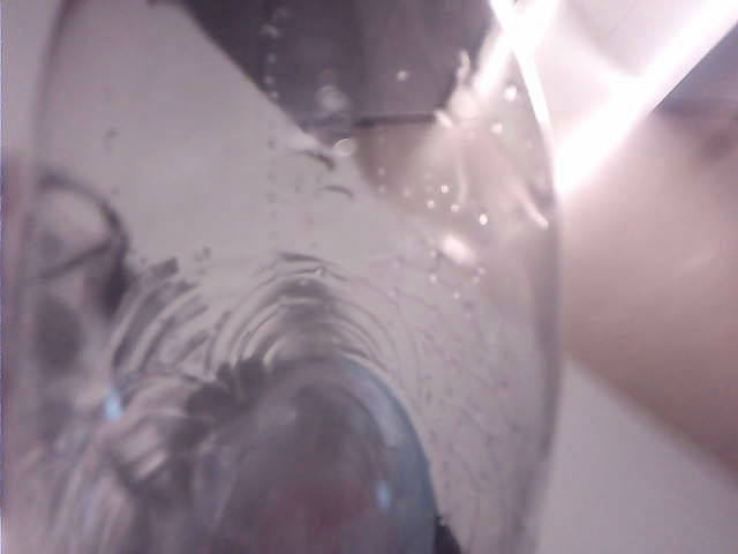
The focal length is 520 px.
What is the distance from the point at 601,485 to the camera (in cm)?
29.3

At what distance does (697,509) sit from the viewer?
31.0 centimetres
